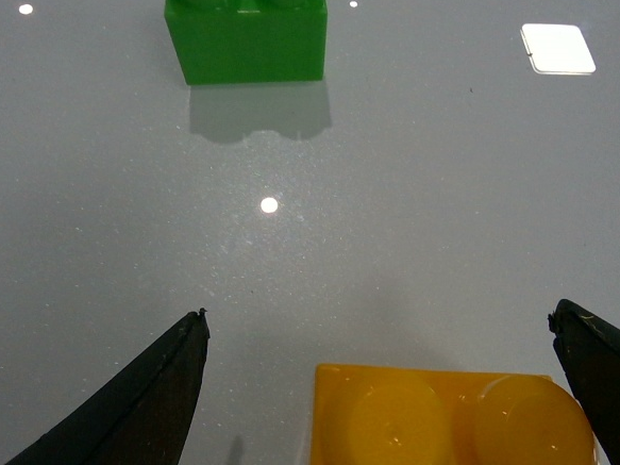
Q: What is the full left/right, up/down, forward/back move of the jaws toward the yellow block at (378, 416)?
A: right by 0.1 centimeters, down by 0.9 centimeters and back by 2.3 centimeters
